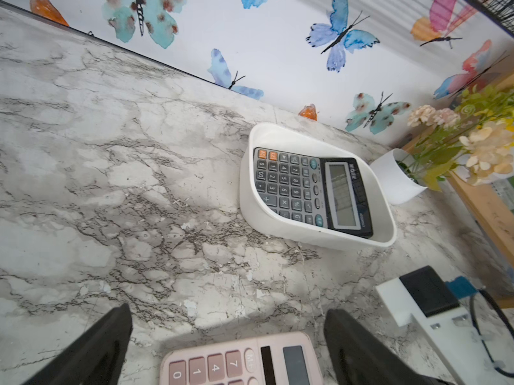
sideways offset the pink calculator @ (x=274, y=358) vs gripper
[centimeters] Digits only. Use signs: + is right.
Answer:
+4.8
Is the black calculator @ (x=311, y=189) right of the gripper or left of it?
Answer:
right
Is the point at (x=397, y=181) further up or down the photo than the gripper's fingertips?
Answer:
up
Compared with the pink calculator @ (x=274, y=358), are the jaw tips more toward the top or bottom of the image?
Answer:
top
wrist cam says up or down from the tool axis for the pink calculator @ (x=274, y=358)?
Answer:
down
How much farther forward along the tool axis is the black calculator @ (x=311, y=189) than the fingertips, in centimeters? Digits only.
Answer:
24.0
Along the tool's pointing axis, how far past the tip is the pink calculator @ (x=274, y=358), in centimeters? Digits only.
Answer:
6.3
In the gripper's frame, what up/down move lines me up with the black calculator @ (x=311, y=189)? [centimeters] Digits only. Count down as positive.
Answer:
+5.4
